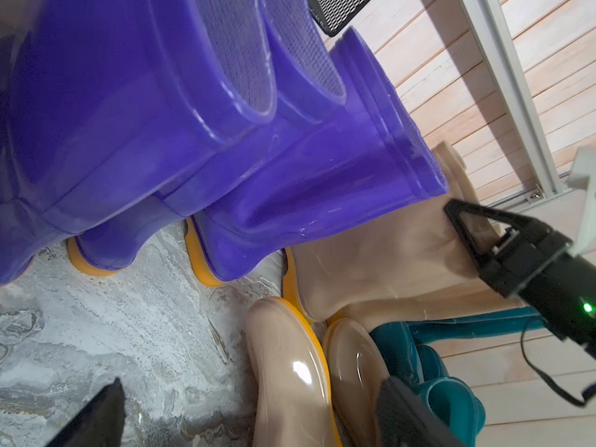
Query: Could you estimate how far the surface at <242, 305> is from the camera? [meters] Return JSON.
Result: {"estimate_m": 0.411}
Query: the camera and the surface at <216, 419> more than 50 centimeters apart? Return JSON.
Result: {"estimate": false}
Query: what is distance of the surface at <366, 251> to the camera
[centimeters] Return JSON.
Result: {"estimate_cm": 39.1}
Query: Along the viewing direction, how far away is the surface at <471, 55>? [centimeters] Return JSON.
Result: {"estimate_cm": 49.2}
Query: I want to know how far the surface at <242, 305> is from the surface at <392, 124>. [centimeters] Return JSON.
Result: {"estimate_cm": 27.1}
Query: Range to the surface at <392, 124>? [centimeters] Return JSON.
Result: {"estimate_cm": 26.3}
